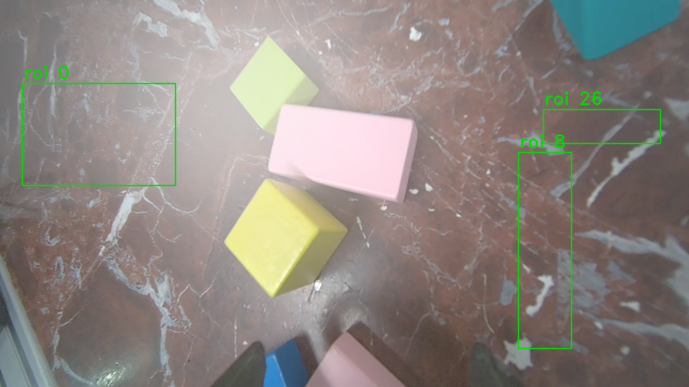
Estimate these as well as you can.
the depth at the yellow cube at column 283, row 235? about 9.5cm
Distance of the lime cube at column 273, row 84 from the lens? about 12.0cm
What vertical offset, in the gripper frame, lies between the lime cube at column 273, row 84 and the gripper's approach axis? up 7.9cm
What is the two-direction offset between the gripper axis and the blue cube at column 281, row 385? left 3.3cm / down 2.2cm
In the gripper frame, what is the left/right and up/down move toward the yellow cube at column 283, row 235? left 2.8cm / up 3.5cm
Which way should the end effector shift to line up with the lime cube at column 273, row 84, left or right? left
